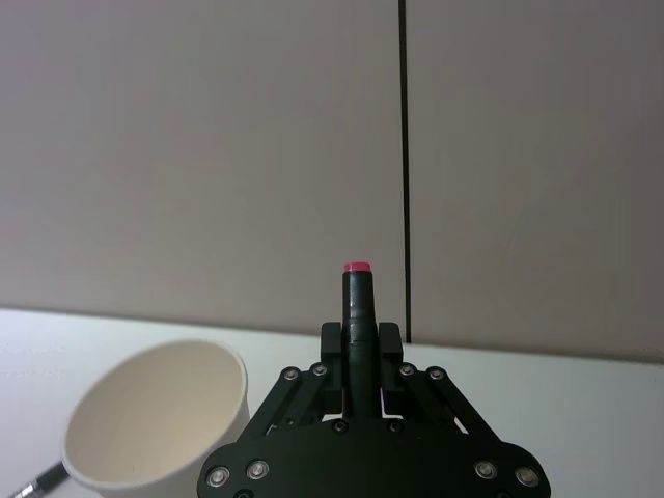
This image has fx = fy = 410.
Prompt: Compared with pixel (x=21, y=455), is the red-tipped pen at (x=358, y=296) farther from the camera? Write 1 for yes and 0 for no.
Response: 0

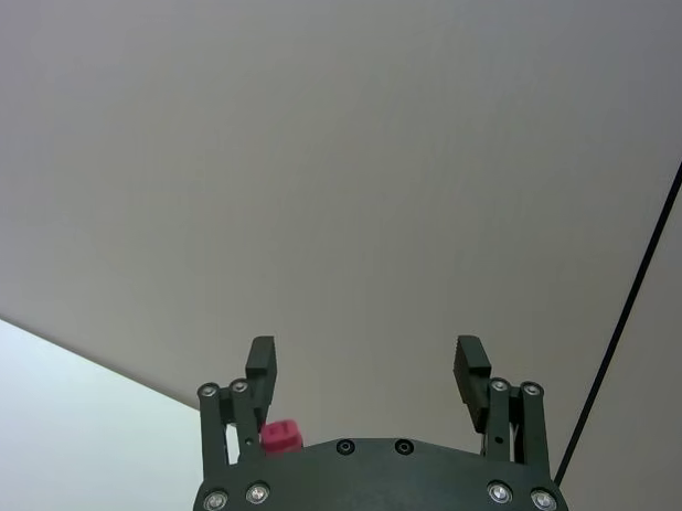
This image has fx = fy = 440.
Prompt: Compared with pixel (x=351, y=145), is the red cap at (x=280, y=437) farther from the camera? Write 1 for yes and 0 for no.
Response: 0

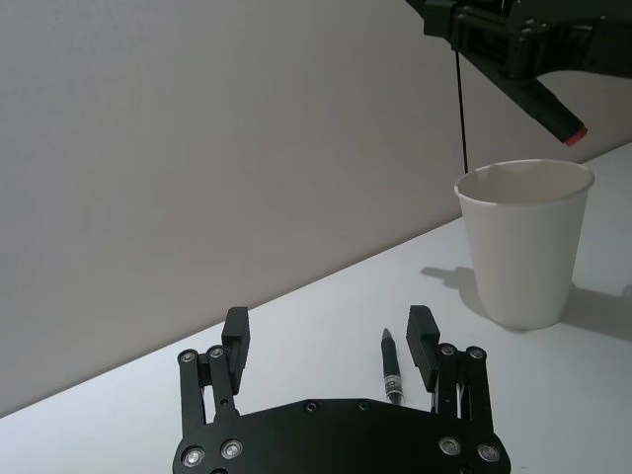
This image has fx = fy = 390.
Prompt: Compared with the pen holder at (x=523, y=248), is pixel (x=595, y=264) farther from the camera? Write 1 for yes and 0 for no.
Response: 1

